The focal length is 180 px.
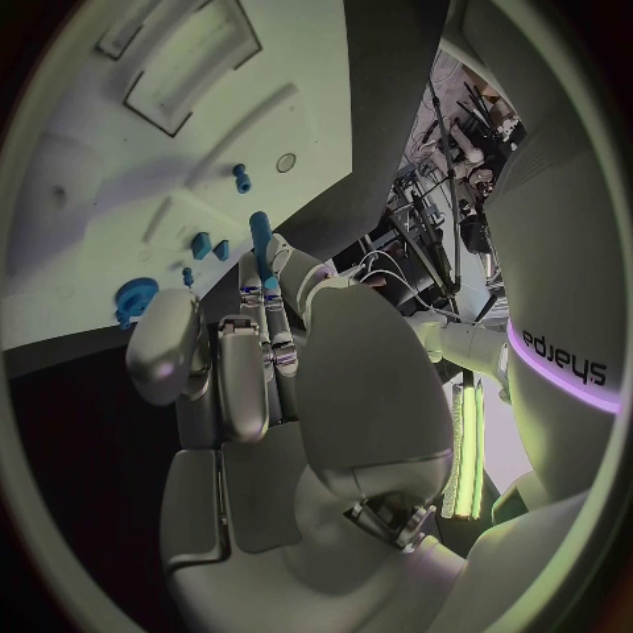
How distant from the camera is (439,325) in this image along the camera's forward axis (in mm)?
407

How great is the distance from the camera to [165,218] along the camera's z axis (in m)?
0.126

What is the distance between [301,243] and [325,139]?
0.244 metres

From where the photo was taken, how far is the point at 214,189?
5.36 inches

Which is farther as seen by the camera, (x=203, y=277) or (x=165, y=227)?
(x=203, y=277)

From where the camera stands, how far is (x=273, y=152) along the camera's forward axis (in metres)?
0.139

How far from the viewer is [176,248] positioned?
0.163m

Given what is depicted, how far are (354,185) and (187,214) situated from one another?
0.267 meters

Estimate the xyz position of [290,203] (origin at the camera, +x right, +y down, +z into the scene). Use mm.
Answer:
(-30, -128, 234)

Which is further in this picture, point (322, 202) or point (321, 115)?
point (322, 202)

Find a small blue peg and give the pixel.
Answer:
(263, 245)

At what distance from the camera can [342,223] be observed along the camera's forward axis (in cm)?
42.1

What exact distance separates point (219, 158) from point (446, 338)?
52.4 centimetres

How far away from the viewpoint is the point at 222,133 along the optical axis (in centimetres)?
9.9

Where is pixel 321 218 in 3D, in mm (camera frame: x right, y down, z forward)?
(19, -156, 337)

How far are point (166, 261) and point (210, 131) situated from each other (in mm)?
145

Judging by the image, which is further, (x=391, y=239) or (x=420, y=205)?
(x=391, y=239)

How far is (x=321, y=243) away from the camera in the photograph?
0.474 metres
